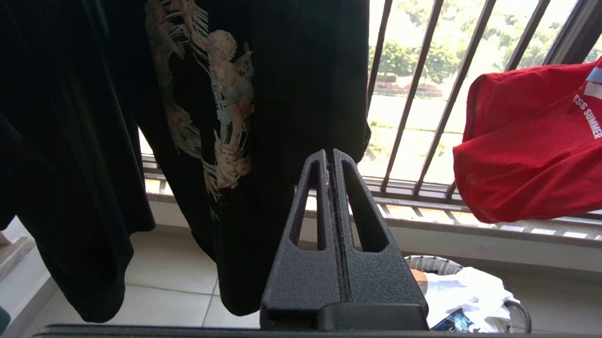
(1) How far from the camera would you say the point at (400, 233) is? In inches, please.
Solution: 49.7 inches
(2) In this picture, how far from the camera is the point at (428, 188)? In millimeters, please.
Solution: 1281 millimeters
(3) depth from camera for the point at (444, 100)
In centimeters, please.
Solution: 105.5 centimeters
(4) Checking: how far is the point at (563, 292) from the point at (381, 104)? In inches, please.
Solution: 44.8 inches
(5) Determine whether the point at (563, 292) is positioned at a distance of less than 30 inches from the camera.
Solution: no
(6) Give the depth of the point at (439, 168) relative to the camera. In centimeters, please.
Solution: 124.0 centimeters
